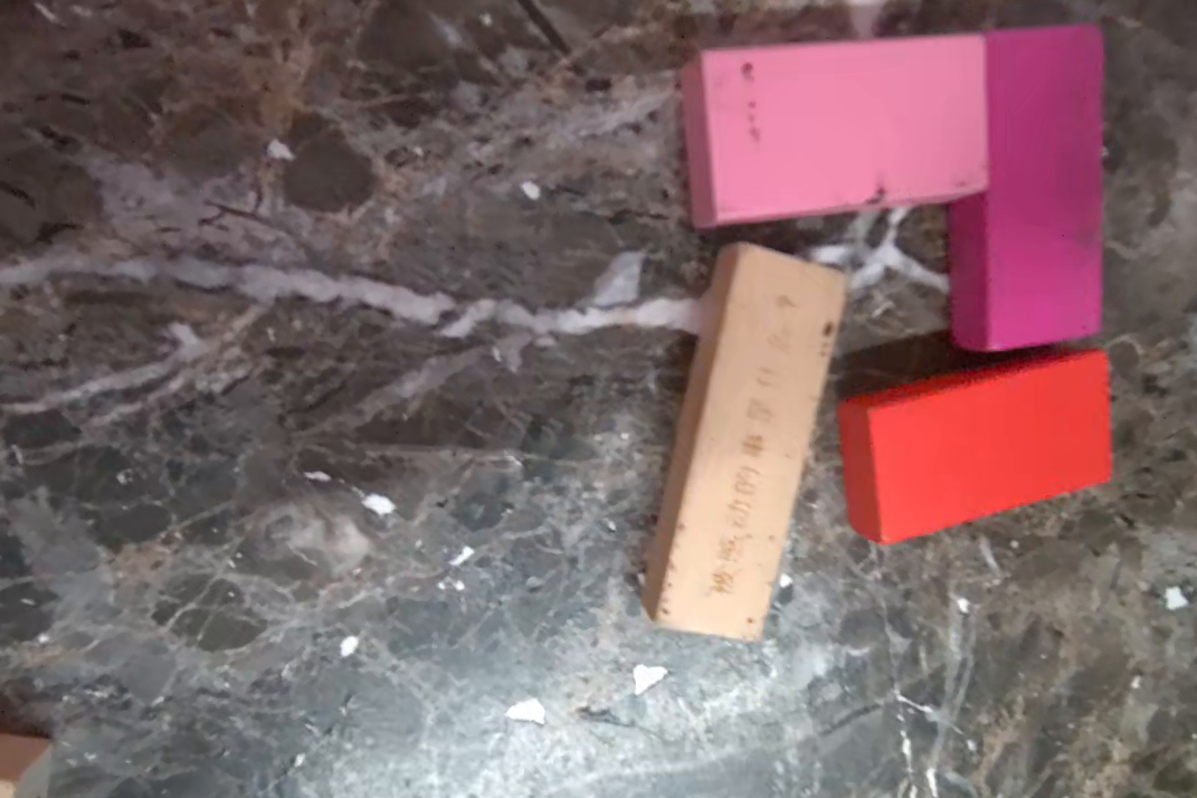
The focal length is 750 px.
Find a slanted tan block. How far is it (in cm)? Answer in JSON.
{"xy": [752, 442], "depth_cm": 15.6}
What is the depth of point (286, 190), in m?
0.141
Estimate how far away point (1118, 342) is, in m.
0.189
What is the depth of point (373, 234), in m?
0.145
